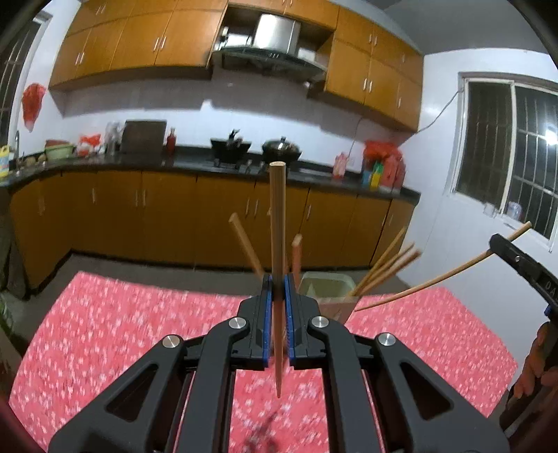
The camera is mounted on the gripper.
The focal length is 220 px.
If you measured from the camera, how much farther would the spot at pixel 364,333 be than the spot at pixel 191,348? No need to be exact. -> I'd say 0.3 m.
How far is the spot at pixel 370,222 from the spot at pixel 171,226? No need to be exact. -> 1.6 m or so.
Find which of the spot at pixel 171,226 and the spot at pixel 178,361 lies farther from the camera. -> The farther one is the spot at pixel 171,226.
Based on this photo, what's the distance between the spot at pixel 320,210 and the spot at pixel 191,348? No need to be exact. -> Just about 1.5 m.
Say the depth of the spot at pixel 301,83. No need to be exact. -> Its depth is about 1.7 m.
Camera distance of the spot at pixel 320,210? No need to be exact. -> 1.6 m or so.
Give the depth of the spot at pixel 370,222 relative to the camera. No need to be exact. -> About 1.7 m.
